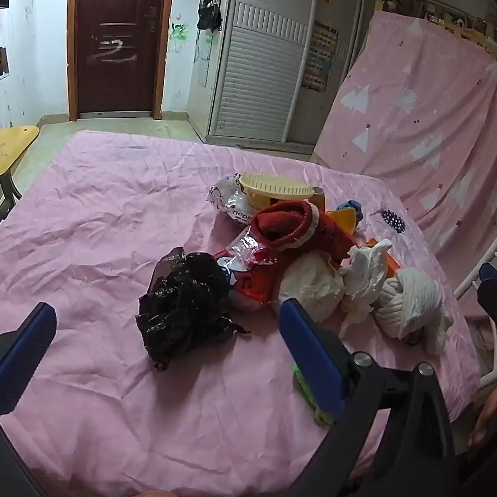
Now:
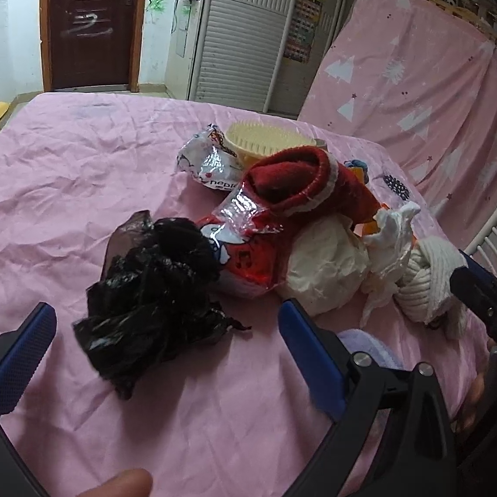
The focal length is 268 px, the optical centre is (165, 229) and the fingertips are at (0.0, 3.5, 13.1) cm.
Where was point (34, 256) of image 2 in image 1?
[92, 274]
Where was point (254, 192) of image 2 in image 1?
[259, 231]
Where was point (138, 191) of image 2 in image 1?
[170, 228]
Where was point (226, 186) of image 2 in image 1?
[243, 217]
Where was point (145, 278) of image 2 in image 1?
[181, 292]
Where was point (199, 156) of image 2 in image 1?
[227, 193]
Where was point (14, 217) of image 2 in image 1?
[71, 243]
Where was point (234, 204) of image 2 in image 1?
[242, 243]
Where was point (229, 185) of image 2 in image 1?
[247, 217]
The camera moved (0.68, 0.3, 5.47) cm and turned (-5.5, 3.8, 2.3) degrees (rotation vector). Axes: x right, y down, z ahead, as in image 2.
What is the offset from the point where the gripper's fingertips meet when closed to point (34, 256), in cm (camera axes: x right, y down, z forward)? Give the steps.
Match in image 1: (92, 274)
Lens distortion: too large to triangulate
Estimated depth: about 13.8 cm
Right of the camera: about -7.4 cm
Down from the camera: about 1.5 cm
From the fingertips = (right, down, depth) - fingertips = (-7.4, 1.5, 13.8) - (0.0, 3.5, 13.1) = (-7.4, -2.0, 0.7) cm
Between the fingers? no
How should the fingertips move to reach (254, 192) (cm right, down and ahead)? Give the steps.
Match in image 1: (259, 231)
Lens distortion: too large to triangulate
Estimated depth: about 13.8 cm
Right of the camera: about 4.8 cm
Down from the camera: about -2.0 cm
From the fingertips = (right, down, depth) - fingertips = (4.8, -2.0, 13.8) - (0.0, 3.5, 13.1) = (4.8, -5.5, 0.7) cm
Between the fingers? no
